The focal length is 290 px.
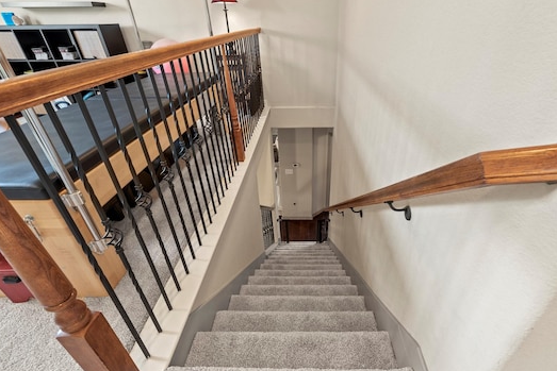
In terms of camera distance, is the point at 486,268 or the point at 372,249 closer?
the point at 486,268

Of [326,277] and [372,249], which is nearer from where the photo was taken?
[372,249]

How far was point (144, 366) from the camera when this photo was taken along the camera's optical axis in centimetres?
108

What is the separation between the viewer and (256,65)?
11.8 feet

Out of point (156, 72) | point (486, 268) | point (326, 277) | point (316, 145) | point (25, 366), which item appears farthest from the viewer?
point (316, 145)

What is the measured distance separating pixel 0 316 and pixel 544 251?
192 centimetres

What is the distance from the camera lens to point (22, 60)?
4.28 metres

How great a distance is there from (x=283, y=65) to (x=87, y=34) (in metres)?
2.58

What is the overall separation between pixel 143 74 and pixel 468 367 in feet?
13.6

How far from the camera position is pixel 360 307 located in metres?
1.86

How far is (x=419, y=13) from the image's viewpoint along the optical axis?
1.09 m

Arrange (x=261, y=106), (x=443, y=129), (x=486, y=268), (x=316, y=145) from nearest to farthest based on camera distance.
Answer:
(x=486, y=268) < (x=443, y=129) < (x=261, y=106) < (x=316, y=145)

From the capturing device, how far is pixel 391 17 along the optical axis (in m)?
1.47

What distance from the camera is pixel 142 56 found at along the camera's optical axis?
2.96 feet

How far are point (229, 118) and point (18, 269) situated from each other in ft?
6.11

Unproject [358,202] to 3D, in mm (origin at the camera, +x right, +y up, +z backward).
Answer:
(551, -115, -1894)

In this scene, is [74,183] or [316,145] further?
[316,145]

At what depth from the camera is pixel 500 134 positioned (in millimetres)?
601

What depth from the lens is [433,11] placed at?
946 millimetres

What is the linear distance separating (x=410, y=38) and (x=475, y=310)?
3.58ft

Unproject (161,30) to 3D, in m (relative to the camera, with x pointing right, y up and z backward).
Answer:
(-1.58, 2.14, -4.07)

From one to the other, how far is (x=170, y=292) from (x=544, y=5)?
1566 mm

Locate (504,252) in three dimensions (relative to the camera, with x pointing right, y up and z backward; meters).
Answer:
(0.49, -0.15, -0.58)
